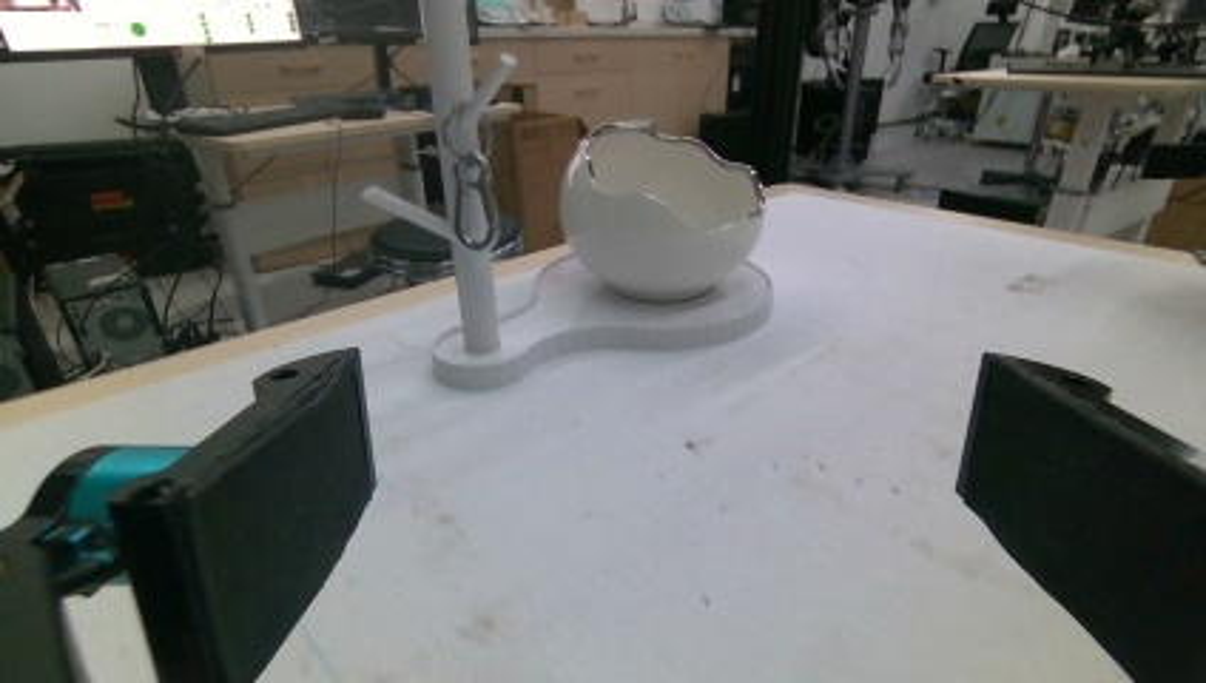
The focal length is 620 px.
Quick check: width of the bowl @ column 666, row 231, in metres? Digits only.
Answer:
0.126
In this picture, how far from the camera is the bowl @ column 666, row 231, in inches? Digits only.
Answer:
14.3
